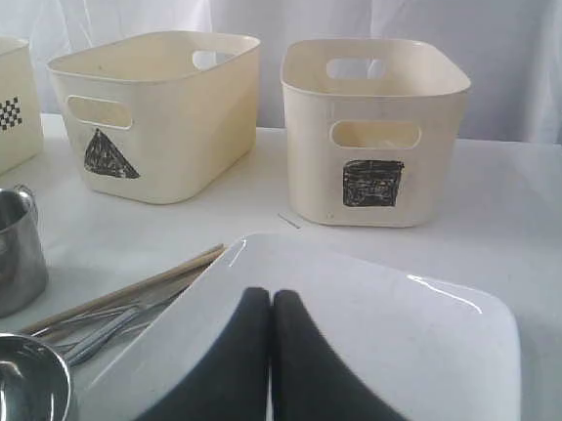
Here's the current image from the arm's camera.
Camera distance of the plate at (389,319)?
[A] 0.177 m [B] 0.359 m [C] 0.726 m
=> B
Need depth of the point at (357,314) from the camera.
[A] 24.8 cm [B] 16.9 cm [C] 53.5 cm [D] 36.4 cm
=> D
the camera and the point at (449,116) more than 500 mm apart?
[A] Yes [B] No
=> B
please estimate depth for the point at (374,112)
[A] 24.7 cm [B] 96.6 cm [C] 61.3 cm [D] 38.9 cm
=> D
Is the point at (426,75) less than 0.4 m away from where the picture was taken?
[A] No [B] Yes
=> A
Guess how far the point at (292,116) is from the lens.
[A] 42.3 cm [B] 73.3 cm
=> A
